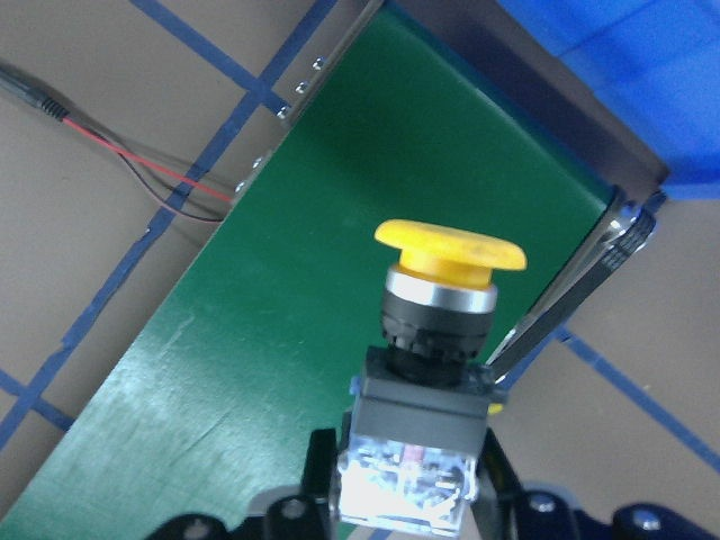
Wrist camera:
Depth-wise, the point at (487, 156) or the point at (601, 82): which comes first? Answer in JSON. Answer: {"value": "point at (487, 156)"}
Say the depth of the point at (219, 281). I need it in metres. Answer in JSON. Answer: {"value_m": 0.256}
between the point at (641, 84) and the point at (393, 398) which is further from camera
Answer in JSON. Answer: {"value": "point at (641, 84)"}
Which is farther away in this picture, the point at (43, 266) or the point at (407, 354)? Answer in JSON. Answer: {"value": "point at (43, 266)"}
